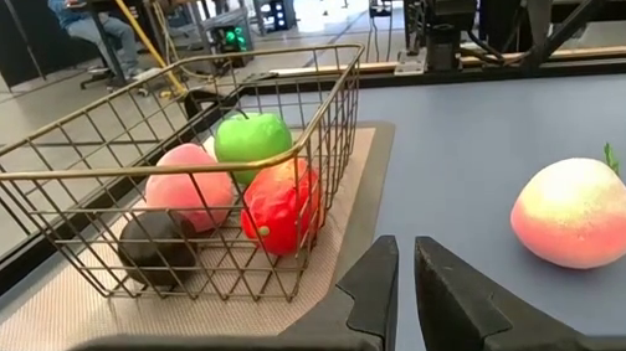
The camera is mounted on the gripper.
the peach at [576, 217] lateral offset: right by 126 mm
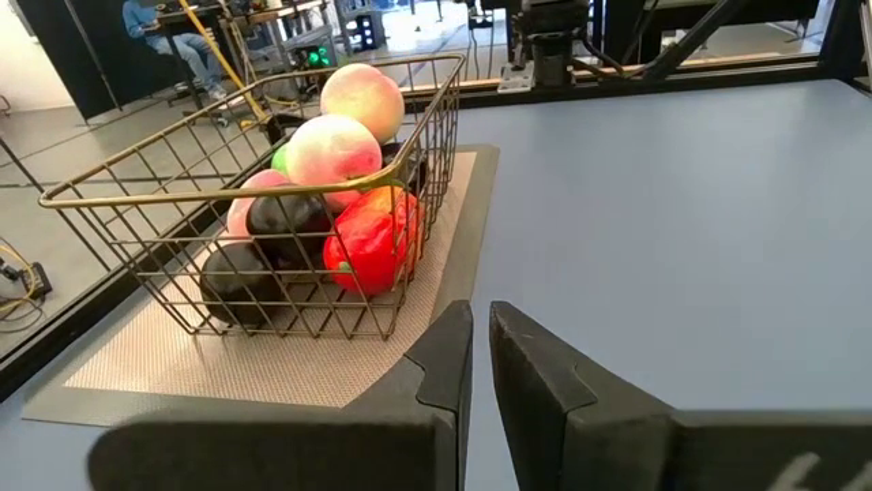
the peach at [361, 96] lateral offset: left by 81 mm
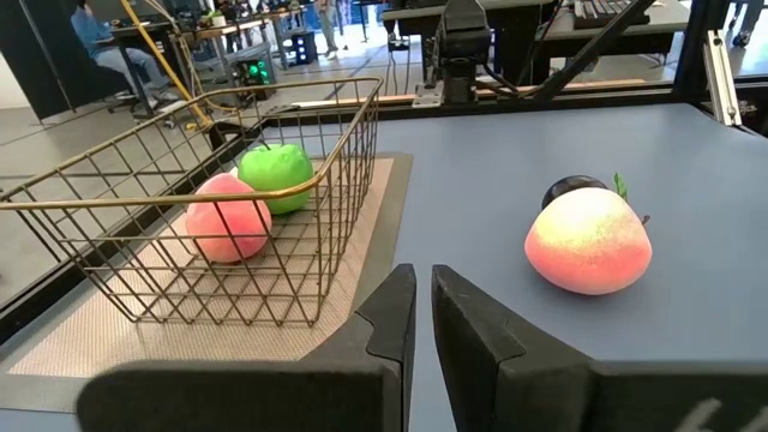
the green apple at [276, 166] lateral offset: left by 128 mm
